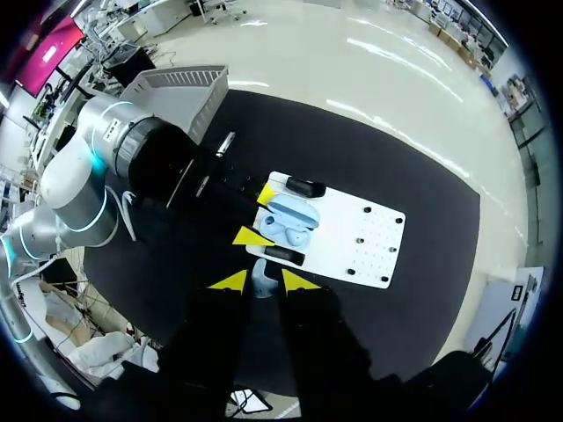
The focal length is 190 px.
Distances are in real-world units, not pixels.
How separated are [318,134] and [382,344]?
0.490m

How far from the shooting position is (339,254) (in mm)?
311

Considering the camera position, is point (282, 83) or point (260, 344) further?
point (282, 83)

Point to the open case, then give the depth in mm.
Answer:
(290, 224), 162 mm

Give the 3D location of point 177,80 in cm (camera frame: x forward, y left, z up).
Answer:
(39.2, 26.7, 35.7)

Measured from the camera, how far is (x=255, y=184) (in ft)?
0.577

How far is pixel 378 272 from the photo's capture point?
0.983 feet

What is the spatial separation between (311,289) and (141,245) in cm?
40.1

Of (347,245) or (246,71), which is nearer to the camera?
(347,245)

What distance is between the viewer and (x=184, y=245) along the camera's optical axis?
0.333 m

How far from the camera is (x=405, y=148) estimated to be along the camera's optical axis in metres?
0.344

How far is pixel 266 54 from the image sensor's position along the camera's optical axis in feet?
4.715

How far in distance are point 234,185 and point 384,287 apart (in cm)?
33.9

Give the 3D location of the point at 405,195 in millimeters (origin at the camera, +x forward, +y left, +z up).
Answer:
(325, -291, 21)

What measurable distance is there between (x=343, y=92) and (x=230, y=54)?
126.1 cm

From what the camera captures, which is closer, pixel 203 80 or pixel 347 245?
pixel 347 245

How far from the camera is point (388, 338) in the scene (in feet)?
0.889

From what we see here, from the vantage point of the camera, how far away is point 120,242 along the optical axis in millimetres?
342

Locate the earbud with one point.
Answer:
(263,280)
